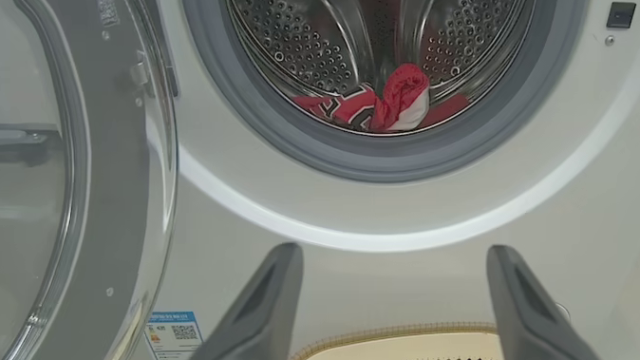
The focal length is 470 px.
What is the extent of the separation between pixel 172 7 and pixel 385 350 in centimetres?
37.0

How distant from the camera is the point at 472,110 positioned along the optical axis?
424 millimetres

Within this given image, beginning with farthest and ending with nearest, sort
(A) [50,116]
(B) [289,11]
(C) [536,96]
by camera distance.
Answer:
(B) [289,11], (C) [536,96], (A) [50,116]

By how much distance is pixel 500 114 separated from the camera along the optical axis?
0.394 metres

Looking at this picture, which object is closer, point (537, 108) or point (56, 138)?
point (56, 138)

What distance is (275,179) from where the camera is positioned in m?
0.453

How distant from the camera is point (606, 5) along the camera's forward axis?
13.25 inches

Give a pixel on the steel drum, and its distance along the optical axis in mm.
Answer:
(291, 9), 695 mm

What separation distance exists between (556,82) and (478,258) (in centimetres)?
19.4

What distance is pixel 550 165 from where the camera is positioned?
0.416 metres

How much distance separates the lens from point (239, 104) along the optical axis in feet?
1.350

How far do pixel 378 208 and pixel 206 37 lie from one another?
0.218 metres

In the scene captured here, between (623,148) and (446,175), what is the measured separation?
16.4 centimetres

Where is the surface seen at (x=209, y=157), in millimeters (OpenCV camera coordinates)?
(-98, -20, 443)

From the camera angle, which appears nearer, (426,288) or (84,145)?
(84,145)

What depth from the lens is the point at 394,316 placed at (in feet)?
1.692

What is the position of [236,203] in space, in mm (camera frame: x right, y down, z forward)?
(-76, 23, 455)

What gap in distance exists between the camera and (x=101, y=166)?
0.980ft
